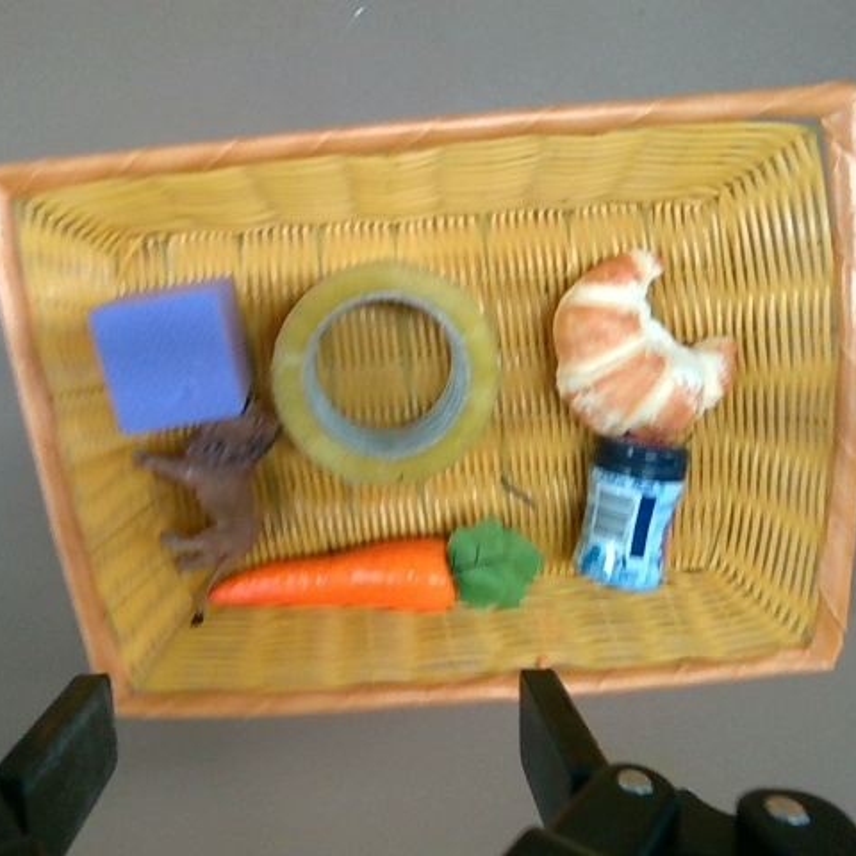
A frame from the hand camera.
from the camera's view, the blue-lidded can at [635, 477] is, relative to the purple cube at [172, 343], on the right.
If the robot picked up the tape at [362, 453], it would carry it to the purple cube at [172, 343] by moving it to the left in the frame.
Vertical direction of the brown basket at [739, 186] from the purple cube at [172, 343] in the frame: up
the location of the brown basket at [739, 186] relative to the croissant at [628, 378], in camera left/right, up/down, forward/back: 2.2 inches right, 3.8 inches up and 0.0 inches back
